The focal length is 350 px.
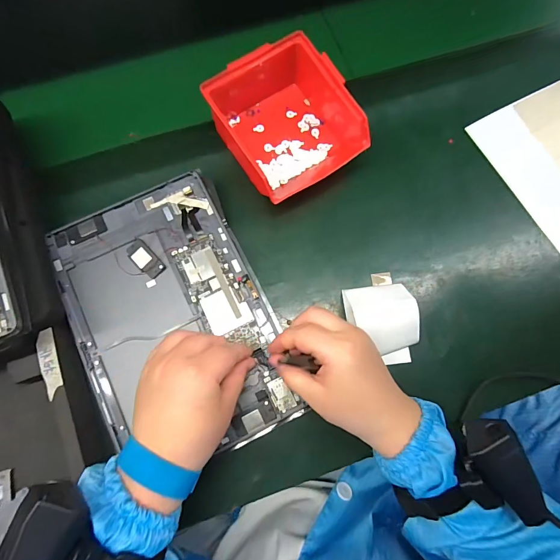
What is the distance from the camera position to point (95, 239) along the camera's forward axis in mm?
343

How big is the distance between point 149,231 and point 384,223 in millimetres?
248

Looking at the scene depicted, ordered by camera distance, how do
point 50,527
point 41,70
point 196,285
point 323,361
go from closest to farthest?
point 50,527, point 323,361, point 196,285, point 41,70

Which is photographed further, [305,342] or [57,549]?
[305,342]

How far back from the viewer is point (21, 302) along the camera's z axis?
0.270 m

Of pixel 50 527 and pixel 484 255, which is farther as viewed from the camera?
pixel 484 255

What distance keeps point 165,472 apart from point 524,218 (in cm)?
42.1

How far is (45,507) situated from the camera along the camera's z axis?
189 millimetres

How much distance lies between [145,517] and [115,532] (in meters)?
0.017

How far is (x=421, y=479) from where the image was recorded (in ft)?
0.803

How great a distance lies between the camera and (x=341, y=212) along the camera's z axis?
38.4cm

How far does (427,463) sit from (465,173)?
0.312 metres

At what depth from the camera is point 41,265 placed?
0.306m

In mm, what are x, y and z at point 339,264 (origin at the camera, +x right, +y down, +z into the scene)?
(63, -17, 370)

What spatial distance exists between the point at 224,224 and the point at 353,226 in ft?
0.458

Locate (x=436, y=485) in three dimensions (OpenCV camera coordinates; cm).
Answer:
(10.9, 14.3, 24.3)

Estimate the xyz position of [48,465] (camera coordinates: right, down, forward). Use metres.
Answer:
(-0.191, 0.153, 0.288)

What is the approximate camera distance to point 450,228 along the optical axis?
1.260ft

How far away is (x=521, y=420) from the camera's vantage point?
0.504 meters

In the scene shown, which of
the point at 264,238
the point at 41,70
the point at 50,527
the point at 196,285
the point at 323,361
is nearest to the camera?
the point at 50,527

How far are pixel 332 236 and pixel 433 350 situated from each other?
156 mm

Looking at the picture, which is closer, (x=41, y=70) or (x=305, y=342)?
(x=305, y=342)

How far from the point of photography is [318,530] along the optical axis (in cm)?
35.9
